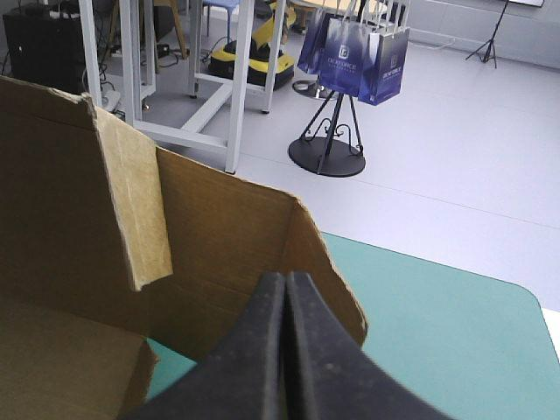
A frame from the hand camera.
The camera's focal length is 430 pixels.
Input: What's the distance from my viewpoint to point column 73, row 67? A rough figure will do.
Output: about 2.5 m
Input: Distance of point column 376, row 91 from the lens? A rough figure will do.
Output: about 2.2 m
Input: Point column 502, row 78 or point column 454, row 176: which one is nearer the camera?
Output: point column 454, row 176
